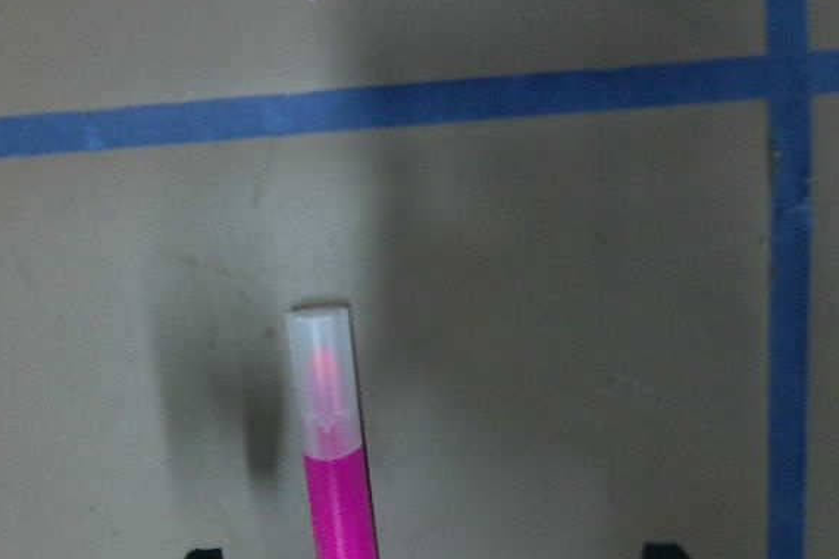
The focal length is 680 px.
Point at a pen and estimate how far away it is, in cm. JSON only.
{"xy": [318, 330], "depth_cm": 15.9}
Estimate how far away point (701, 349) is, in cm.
16.1
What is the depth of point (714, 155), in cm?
15.2
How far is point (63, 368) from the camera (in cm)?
16.6
